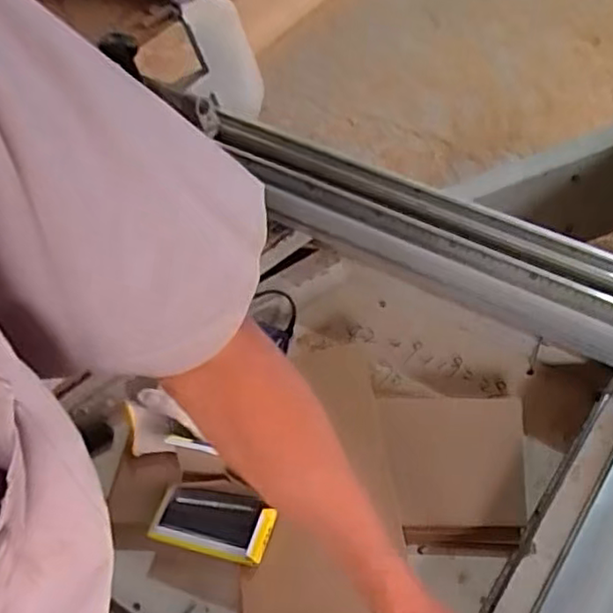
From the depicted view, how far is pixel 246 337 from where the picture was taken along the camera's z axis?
0.441 meters

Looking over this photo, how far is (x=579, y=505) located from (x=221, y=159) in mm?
443

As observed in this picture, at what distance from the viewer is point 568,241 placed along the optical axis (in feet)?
2.179

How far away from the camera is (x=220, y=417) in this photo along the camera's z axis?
0.439 metres

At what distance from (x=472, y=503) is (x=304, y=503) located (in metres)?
0.266

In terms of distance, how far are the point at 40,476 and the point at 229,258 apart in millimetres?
150

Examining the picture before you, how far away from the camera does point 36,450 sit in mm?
289

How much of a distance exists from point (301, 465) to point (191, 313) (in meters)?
0.144

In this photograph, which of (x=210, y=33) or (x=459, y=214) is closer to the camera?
(x=459, y=214)

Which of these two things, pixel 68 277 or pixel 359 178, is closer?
pixel 68 277

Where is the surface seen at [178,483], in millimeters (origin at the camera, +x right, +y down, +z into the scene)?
(-136, 197, 707)

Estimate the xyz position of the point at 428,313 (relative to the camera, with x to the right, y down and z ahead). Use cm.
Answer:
(16.2, 0.9, 81.5)

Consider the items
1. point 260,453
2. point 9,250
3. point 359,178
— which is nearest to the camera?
point 9,250

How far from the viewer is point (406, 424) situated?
2.348 ft

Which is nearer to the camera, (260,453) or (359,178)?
(260,453)

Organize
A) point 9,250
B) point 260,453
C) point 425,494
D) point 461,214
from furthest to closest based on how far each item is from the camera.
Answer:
point 461,214 > point 425,494 > point 260,453 > point 9,250

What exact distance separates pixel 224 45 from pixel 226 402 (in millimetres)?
611

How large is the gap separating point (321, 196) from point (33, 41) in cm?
53.8

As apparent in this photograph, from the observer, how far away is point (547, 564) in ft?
1.719

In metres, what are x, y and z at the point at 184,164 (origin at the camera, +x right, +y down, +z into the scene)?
(-0.057, -0.069, 0.350)

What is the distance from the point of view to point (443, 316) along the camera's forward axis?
80.1cm

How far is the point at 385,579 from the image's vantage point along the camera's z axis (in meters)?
0.435

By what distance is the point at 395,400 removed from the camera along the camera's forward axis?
739mm
